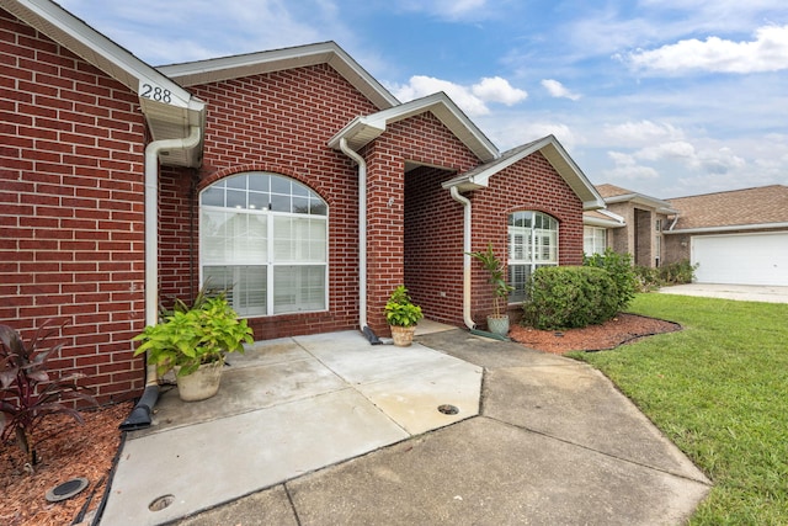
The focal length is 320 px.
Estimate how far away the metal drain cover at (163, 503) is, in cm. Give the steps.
Endpoints: (148, 508), (174, 497)
True size ~ 16.5 cm
Apparent size = sqrt((174 - 148)**2 + (508 - 497)**2) = 28 px
Distance = focal length * true size / apparent size = 320 * 16.5 / 28 = 188.6 cm
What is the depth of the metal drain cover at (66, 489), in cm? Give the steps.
Endpoints: (45, 498), (88, 481)
True size ~ 28.4 cm
Apparent size = sqrt((88 - 45)**2 + (498 - 481)**2) = 46 px
Distance = focal length * true size / apparent size = 320 * 28.4 / 46 = 197.6 cm
